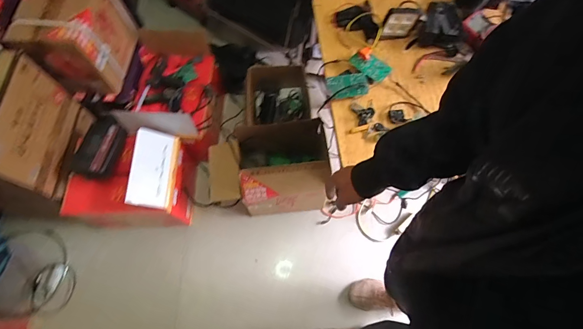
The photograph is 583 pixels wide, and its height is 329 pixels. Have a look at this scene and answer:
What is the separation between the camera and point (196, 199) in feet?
4.624

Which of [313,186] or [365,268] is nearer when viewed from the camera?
[313,186]

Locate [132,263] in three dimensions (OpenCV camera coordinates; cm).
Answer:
(-77.0, 47.8, 164.3)

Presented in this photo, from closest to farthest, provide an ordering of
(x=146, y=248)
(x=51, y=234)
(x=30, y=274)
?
(x=30, y=274)
(x=51, y=234)
(x=146, y=248)

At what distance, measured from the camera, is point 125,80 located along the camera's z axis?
135.4cm

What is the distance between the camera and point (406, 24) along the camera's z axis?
107.3 cm

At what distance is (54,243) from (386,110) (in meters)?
1.438

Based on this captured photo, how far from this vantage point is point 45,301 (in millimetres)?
1345

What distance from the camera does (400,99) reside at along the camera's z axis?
40.59 inches

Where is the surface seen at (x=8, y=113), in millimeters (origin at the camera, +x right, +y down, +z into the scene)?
(-818, -148, 977)

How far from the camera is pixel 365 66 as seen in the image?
104.1 centimetres

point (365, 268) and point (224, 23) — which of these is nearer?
point (365, 268)

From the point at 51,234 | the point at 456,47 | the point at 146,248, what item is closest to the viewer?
the point at 456,47

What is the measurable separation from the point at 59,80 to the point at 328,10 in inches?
38.94

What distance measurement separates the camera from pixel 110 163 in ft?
4.099

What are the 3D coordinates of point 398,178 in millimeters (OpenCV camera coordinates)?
(170, 22, 538)

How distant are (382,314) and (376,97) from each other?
2.694ft

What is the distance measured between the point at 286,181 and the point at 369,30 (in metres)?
0.569

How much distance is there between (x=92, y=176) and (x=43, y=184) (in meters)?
0.150

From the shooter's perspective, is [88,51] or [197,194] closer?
[88,51]

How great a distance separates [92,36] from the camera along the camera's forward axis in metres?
1.082

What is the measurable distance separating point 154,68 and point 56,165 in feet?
1.694

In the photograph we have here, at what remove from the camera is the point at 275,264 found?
1.390m
